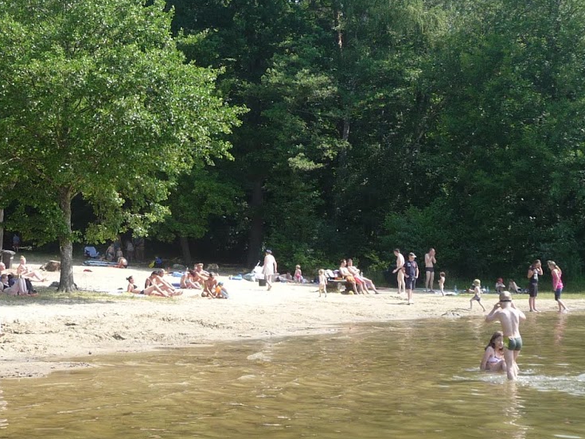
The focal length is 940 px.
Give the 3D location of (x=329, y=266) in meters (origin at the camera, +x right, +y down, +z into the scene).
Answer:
(1.61, 2.11, 42.54)

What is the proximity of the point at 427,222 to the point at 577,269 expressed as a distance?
631cm

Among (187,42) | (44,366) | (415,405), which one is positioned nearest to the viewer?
(415,405)

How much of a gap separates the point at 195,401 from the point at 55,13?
59.7 feet

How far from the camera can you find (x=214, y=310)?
25307 millimetres

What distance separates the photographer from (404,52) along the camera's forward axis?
4556 centimetres

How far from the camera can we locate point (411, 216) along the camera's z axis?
42540 mm

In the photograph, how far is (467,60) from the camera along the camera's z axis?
140 feet

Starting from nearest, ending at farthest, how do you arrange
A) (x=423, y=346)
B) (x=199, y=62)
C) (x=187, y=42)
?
(x=423, y=346), (x=187, y=42), (x=199, y=62)

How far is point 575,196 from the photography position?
132ft

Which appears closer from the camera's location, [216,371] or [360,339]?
[216,371]

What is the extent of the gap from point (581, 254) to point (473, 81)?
29.0 ft

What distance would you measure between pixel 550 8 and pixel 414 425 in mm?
33813

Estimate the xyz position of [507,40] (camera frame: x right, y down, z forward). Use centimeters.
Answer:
(911, -772, 4189)

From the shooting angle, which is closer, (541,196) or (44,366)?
(44,366)

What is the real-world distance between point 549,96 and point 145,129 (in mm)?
22235

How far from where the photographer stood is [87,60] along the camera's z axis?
25.1 m

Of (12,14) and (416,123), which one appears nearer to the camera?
(12,14)

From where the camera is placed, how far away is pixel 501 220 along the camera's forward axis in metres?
41.6

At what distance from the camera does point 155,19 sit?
1120 inches

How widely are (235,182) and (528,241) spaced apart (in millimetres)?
14057

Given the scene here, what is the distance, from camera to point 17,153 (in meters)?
25.7

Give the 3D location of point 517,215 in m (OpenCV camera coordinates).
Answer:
(9.49, -0.17, 41.83)
